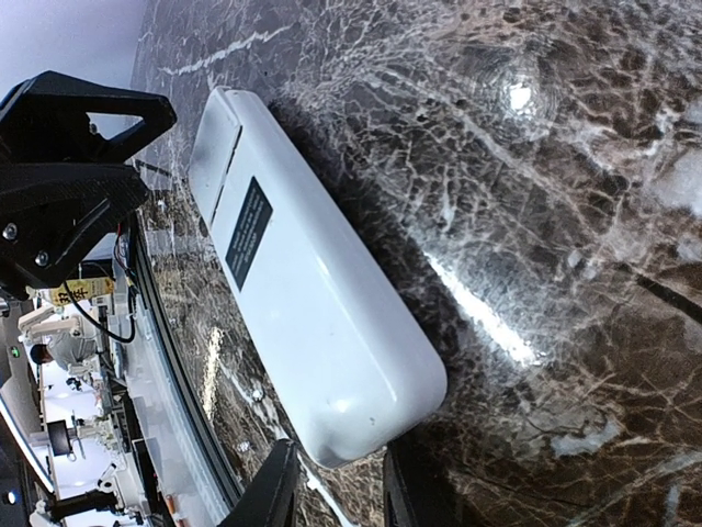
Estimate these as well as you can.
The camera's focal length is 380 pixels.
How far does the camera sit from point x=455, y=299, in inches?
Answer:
3.1 in
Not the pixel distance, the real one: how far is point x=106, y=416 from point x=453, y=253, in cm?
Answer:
322.9 cm
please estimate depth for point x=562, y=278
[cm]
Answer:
6.1 cm
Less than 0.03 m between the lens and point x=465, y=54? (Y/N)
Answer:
N
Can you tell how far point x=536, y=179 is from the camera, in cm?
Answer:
6.3 cm
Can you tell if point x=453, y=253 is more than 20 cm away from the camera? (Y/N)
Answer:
N
